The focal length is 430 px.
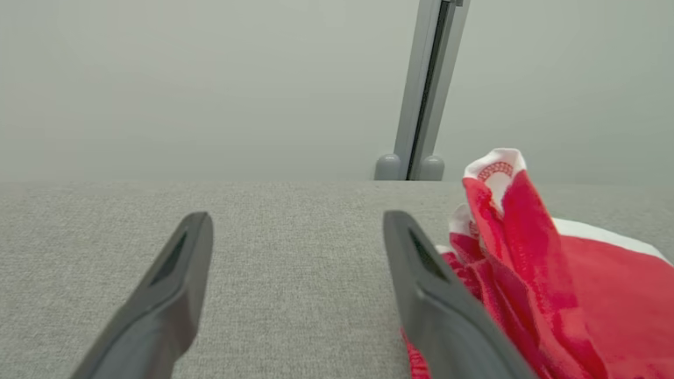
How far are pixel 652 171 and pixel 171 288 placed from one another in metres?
0.897

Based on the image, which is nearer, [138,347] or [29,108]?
[138,347]

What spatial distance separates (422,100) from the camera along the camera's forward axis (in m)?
0.677

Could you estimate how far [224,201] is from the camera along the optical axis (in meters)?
0.329

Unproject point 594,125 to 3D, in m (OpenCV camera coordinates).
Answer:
(0.411, -0.102, 0.710)

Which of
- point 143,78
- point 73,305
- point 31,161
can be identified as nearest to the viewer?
point 73,305

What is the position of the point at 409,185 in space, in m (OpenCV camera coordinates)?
(0.063, -0.003, 0.379)

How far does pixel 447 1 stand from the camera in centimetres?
60.7

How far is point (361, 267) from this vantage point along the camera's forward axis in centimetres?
26.1

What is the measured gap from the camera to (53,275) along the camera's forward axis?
23.7 centimetres

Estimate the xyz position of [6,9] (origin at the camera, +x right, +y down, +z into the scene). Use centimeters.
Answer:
(-43.3, -23.8, 52.9)

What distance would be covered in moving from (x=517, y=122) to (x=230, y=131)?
0.450m

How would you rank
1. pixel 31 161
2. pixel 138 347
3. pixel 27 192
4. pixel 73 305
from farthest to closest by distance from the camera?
pixel 31 161 > pixel 27 192 > pixel 73 305 > pixel 138 347

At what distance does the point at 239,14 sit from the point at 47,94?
1.003 ft

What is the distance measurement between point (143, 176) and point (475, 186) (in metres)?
0.608

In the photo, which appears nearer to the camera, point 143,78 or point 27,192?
point 27,192

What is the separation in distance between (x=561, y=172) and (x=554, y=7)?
27.7 centimetres

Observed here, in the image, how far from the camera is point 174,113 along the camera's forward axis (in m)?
0.631

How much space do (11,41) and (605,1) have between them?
0.815m

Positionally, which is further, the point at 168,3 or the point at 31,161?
the point at 31,161

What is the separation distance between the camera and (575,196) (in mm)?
380

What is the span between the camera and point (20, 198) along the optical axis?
321 mm

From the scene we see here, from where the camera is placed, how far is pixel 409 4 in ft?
1.936
